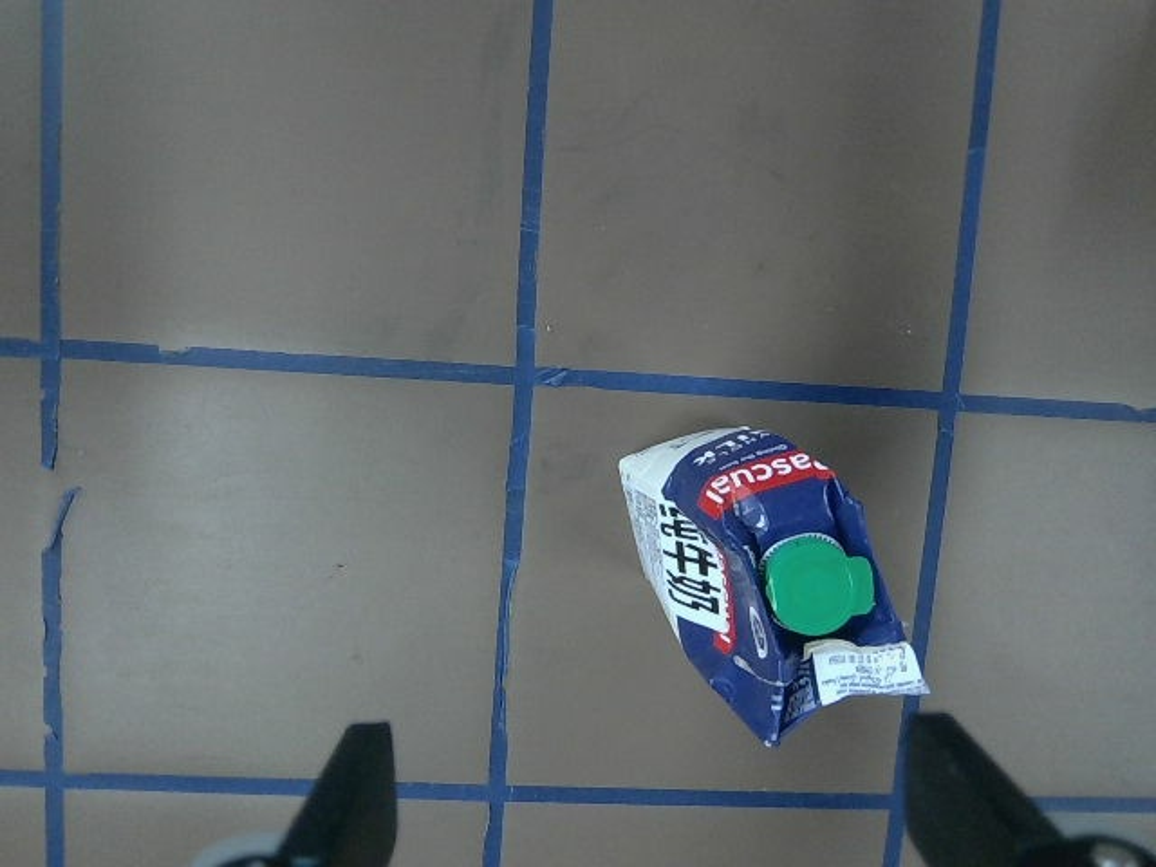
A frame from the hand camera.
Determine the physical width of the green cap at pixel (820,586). 35 millimetres.
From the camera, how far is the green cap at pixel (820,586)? 270 millimetres.
